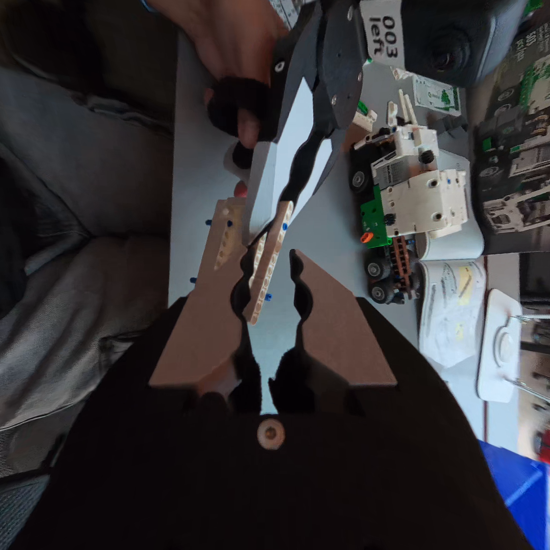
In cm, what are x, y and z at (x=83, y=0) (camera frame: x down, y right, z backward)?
(-89.7, -62.6, -75.4)

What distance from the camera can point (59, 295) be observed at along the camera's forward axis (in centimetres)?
25.4

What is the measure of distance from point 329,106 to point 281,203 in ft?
0.241

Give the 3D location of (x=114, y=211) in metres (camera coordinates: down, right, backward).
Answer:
(-0.083, -0.210, -0.302)

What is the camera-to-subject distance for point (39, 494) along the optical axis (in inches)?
7.51

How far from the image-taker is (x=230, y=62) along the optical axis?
0.541 feet

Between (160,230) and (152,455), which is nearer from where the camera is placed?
(152,455)

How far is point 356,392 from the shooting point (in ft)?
0.203

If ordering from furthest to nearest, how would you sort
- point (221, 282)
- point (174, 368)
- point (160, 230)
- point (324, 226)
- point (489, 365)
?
point (489, 365), point (160, 230), point (324, 226), point (221, 282), point (174, 368)

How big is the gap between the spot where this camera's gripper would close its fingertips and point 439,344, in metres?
0.387

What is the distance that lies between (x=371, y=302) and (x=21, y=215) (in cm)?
41.1

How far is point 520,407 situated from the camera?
2.470 m

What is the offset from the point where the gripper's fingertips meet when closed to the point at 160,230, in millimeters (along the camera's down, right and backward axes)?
(-50, -167, -188)

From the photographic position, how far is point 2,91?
25.0 cm

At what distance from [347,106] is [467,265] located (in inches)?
14.95

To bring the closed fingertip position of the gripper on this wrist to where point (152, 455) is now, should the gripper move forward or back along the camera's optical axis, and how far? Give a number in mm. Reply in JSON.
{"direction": "back", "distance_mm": 106}

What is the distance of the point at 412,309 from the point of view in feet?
1.177

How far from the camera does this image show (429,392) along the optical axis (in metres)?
0.061

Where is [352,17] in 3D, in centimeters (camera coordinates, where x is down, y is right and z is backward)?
(-15.7, 4.7, -14.1)

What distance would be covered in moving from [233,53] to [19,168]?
26.4 centimetres

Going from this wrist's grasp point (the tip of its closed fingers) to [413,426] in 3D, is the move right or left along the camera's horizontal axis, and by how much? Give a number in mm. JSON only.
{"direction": "right", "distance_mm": 33}

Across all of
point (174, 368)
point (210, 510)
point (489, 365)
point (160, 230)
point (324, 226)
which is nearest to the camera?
point (210, 510)

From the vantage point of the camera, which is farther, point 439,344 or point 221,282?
point 439,344

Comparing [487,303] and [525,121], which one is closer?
[525,121]

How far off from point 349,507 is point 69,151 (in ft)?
1.302

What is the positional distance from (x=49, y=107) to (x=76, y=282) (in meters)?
0.208

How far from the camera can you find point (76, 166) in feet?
0.911
